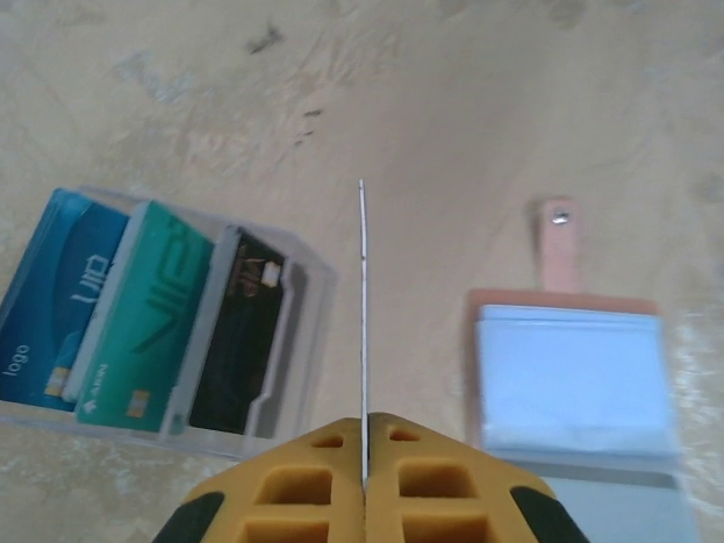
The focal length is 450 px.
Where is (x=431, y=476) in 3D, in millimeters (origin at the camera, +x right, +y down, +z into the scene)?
(11, 32, 72)

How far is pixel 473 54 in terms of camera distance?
31.9 cm

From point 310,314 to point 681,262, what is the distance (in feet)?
0.72

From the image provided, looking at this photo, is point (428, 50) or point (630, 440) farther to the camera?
point (428, 50)

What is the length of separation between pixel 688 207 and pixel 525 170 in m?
0.10

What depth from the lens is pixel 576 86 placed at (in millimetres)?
310

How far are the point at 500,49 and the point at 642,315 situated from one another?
0.20 m

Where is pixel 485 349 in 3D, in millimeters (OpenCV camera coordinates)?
(63, 40, 233)

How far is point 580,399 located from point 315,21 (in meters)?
0.30

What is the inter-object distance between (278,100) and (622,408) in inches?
10.71

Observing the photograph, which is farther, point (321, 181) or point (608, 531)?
point (321, 181)

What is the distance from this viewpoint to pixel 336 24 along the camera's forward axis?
0.33 m

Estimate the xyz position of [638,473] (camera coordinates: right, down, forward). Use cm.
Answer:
(13.3, 9.7, 21.6)

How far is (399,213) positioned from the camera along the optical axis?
273 mm

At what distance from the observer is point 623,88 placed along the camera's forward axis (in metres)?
0.31

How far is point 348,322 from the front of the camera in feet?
0.81

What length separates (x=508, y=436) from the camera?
22.1cm

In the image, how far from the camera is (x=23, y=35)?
31.9 cm

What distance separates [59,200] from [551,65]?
0.31 metres

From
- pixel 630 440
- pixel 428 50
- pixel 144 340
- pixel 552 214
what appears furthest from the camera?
pixel 428 50

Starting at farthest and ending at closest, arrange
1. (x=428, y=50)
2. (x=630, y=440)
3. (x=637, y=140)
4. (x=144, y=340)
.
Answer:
(x=428, y=50) → (x=637, y=140) → (x=630, y=440) → (x=144, y=340)

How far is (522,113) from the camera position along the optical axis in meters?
0.30
